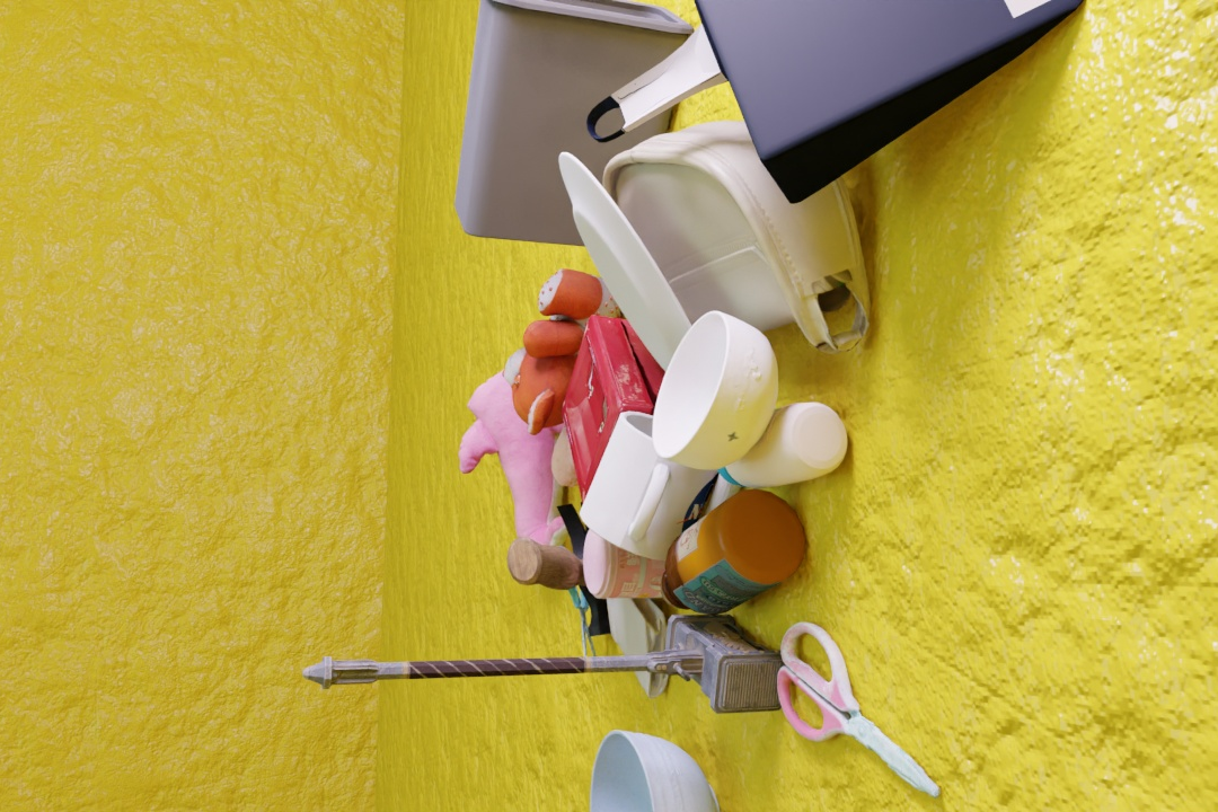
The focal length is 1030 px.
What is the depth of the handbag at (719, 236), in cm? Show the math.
Opposite edges: (615, 202), (852, 204)
True span: about 17.0 cm
Span in pixels = sqrt((852 - 615)^2 + (204 - 202)^2) = 237 px
Distance from the camera = focal length * true span / span in pixels = 1030 * 17.0 / 237 = 73.9 cm
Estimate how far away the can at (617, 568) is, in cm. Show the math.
Opposite edges: (582, 564), (664, 564)
True span: about 7.2 cm
Span in pixels = 664 - 582 = 82 px
Distance from the camera = focal length * true span / span in pixels = 1030 * 7.2 / 82 = 90.4 cm
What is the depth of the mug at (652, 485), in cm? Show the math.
Opposite edges: (652, 416), (587, 526)
True span: about 10.2 cm
Span in pixels = sqrt((652 - 587)^2 + (526 - 416)^2) = 128 px
Distance from the camera = focal length * true span / span in pixels = 1030 * 10.2 / 128 = 82.1 cm
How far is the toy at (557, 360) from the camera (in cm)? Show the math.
Opposite edges: (598, 277), (519, 419)
True span: about 16.9 cm
Span in pixels = sqrt((598 - 519)^2 + (419 - 277)^2) = 162 px
Distance from the camera = focal length * true span / span in pixels = 1030 * 16.9 / 162 = 107.5 cm
